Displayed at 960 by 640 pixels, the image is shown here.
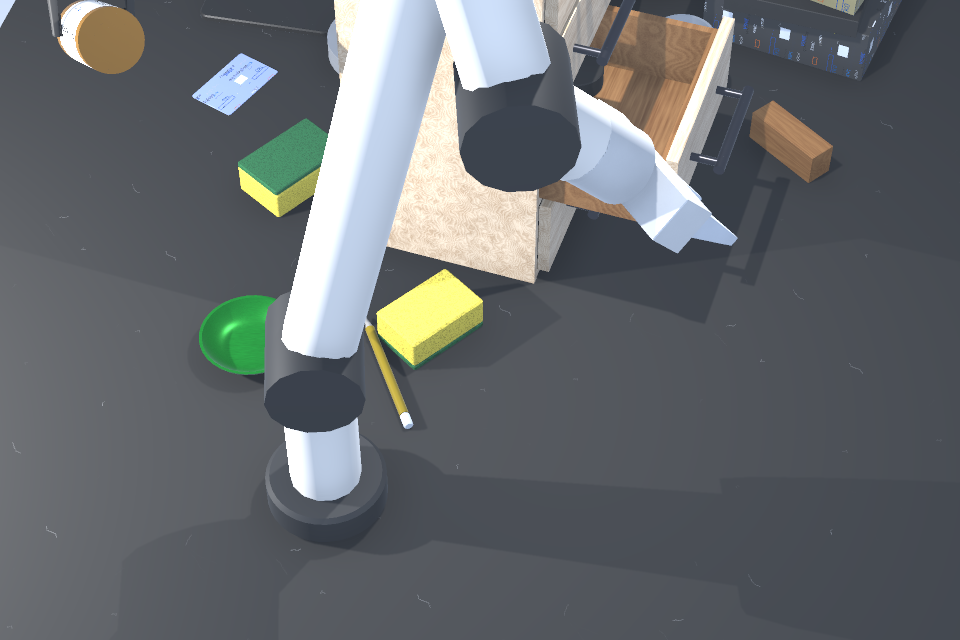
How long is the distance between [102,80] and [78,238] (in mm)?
239

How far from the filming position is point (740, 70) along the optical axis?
2.235 metres

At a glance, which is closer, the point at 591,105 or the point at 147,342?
the point at 591,105

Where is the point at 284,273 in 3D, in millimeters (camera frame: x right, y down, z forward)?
(-198, -47, 2038)

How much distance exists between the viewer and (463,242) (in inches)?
79.45

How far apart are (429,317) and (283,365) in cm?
31.1

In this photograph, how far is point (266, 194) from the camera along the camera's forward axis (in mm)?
2076

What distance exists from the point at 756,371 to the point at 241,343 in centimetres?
50.4

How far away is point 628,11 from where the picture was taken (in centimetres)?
189.9

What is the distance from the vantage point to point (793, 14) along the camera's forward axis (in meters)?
2.174

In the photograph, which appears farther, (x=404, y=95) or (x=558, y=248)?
(x=558, y=248)

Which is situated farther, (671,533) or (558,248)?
(558,248)

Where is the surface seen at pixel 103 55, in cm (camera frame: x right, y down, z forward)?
(-33.5, -23.5, 179.0)

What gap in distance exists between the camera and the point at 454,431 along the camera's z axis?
1.906m

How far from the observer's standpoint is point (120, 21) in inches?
70.44

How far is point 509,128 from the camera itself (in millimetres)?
1380

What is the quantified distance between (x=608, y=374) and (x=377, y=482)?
0.883ft
